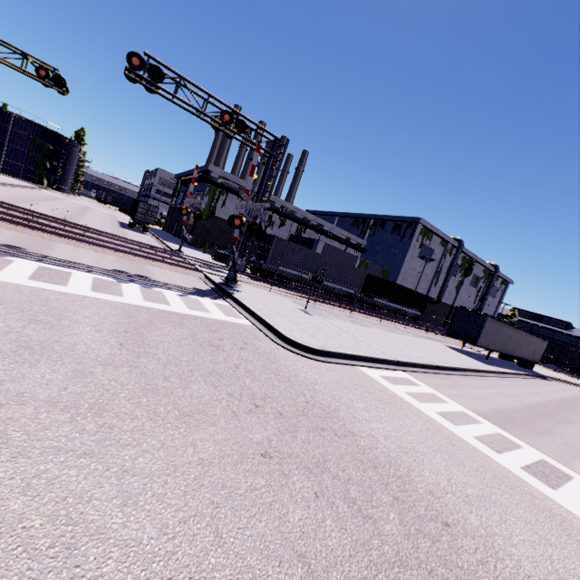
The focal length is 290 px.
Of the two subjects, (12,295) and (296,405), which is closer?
(296,405)

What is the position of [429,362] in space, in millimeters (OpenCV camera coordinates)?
(6847, 3546, 14273)

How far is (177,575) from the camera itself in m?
2.33

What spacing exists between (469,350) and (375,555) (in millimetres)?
31646

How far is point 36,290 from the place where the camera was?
700 centimetres

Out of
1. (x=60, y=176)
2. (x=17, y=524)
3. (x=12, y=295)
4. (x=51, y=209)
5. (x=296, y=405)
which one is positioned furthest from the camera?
(x=60, y=176)

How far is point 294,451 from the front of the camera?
438cm

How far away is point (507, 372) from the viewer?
72.5 feet

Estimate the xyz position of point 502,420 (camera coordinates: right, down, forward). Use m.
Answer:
(7.14, 4.40, 9.75)

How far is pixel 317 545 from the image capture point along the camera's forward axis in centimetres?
302

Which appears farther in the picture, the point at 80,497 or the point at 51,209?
the point at 51,209

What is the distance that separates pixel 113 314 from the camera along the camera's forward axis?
716 centimetres

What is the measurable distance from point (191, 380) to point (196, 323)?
3.57 metres

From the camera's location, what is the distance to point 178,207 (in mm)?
50750

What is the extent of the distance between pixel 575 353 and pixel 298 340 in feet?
210

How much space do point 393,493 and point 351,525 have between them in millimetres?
1154

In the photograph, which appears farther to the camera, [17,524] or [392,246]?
[392,246]

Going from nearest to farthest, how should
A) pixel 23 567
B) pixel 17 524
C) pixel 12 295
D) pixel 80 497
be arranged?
1. pixel 23 567
2. pixel 17 524
3. pixel 80 497
4. pixel 12 295

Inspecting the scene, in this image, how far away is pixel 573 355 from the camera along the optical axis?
164 feet

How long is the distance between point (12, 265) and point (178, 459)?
845 centimetres

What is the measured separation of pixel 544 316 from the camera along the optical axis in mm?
67500

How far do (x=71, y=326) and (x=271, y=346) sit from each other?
5086 millimetres

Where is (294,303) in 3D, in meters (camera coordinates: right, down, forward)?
(0.35, 0.91, 20.11)
